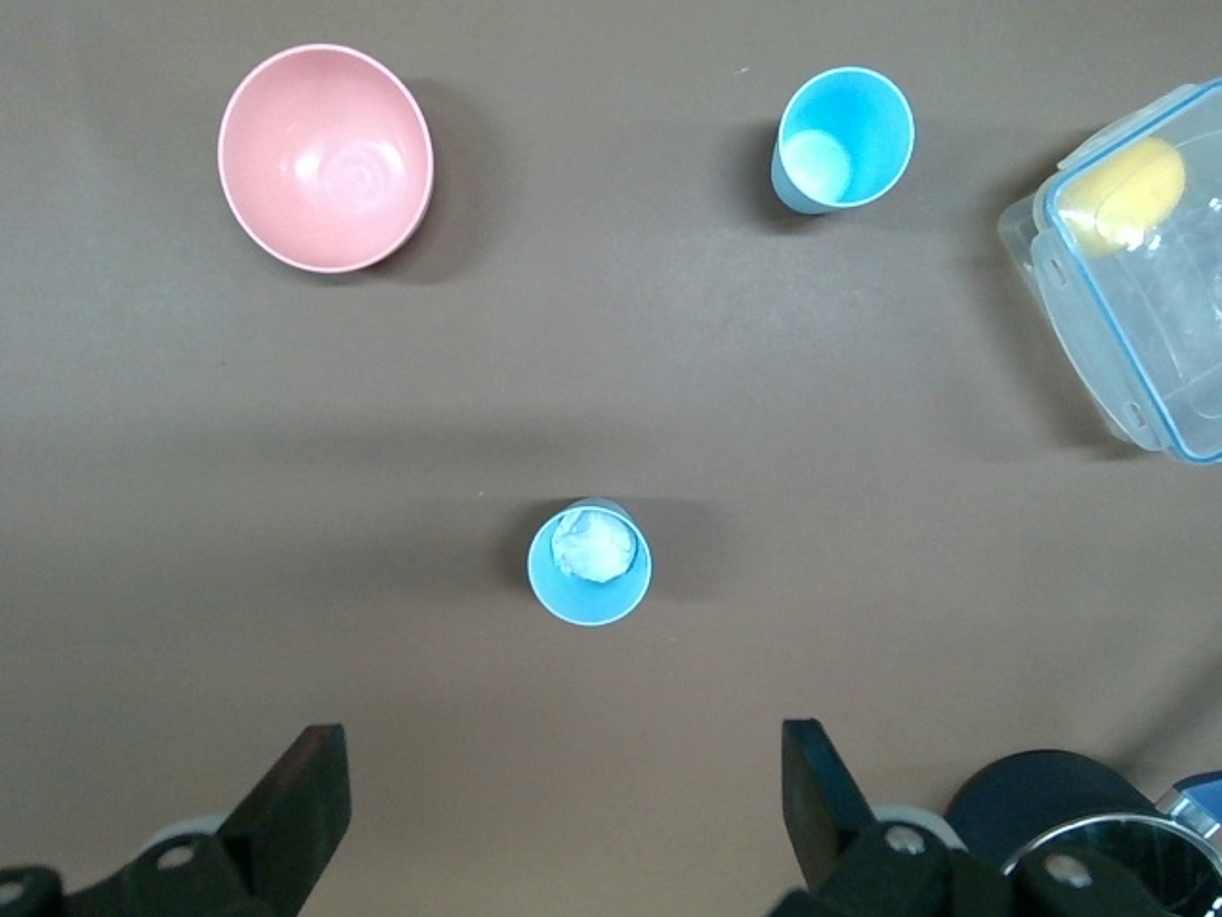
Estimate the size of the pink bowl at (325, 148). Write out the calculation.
Real span ≈ 13.3 cm
Opposite edges: (250, 234), (399, 85)
Span in the image = √((399 − 250)² + (234 − 85)²) = 211 px
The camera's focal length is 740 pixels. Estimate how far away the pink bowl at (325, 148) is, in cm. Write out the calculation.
Depth = focal length × real span / span in the image = 740 × 13.3 / 211 = 46.6 cm
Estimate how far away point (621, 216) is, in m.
0.504
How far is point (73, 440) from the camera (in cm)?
54.0
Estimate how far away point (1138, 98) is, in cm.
48.1
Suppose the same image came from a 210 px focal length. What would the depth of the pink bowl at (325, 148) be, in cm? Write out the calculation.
Depth = focal length × real span / span in the image = 210 × 13.3 / 211 = 13.2 cm
